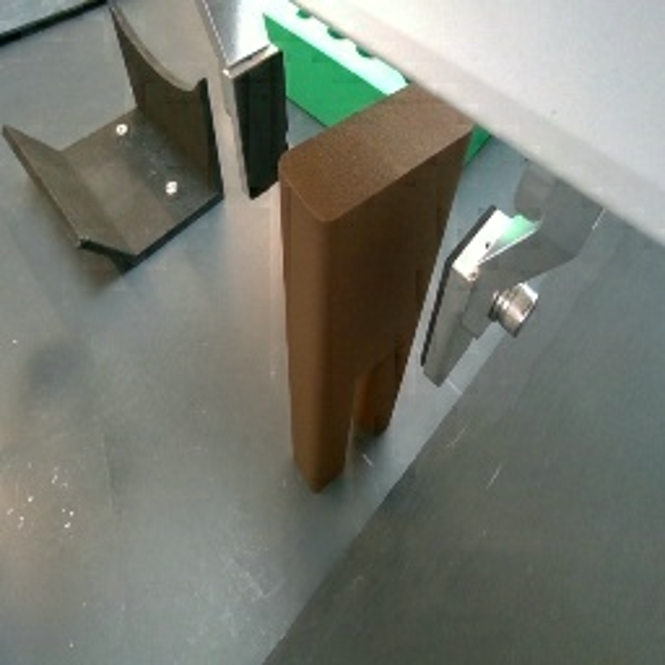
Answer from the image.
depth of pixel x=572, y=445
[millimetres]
approximately 167 millimetres
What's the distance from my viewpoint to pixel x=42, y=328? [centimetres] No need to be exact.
approximately 26 centimetres
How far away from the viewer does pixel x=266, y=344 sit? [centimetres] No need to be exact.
approximately 26 centimetres
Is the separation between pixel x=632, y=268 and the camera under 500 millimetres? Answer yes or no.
yes
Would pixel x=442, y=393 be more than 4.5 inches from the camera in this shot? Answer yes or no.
yes
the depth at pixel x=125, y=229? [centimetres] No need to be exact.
approximately 29 centimetres
